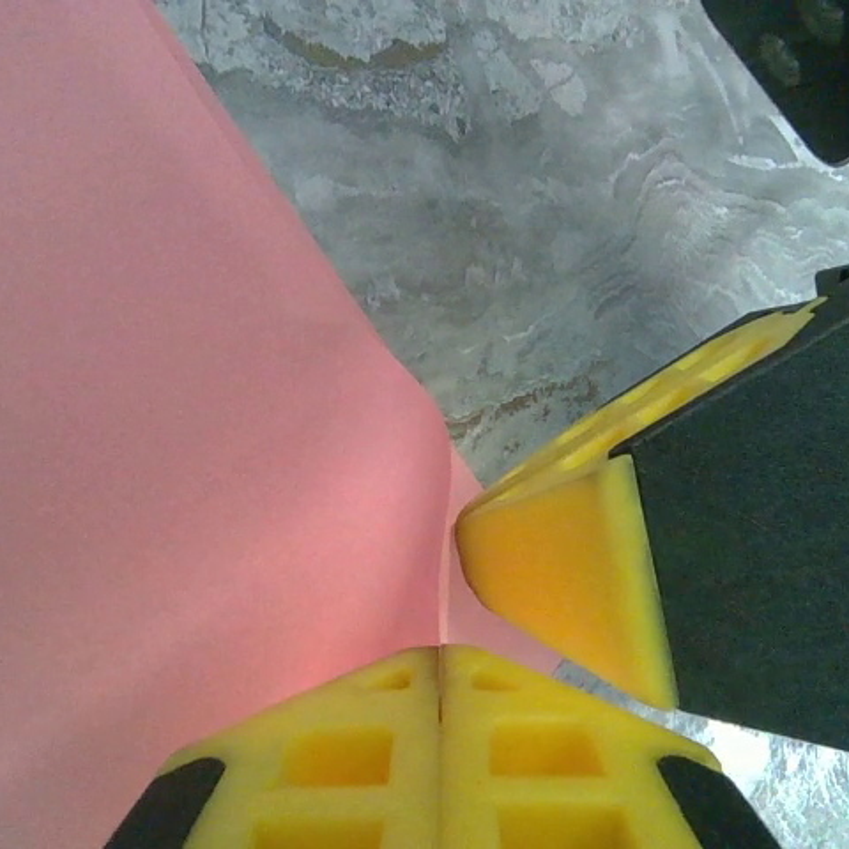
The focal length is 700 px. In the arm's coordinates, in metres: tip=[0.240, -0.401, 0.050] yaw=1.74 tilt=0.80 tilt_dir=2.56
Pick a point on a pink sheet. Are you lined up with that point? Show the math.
Pink sheet: pixel (156, 487)
Where the gripper would land if it went straight down: (329, 645)
Error right in the image ~ -0.029 m
Error up in the image ~ 0.027 m
Image right, in the arm's axes = (cos(yaw), sin(yaw)) = (cos(1.74), sin(1.74)) = (-0.168, 0.986)
Image up, in the arm's axes = (-sin(yaw), cos(yaw)) = (-0.986, -0.168)
Move = error right * image right + error up * image up = -0.029 * (-0.168, 0.986) + 0.027 * (-0.986, -0.168) = (-0.022, -0.033) m
Goal = tip + move = (0.240, -0.401) + (-0.022, -0.033) = (0.218, -0.434) m
Length of the move = sqrt((-0.022)**2 + (-0.033)**2) = 0.040 m
Lined up (within 0.02 m)? 0.040 >= 0.02, so no
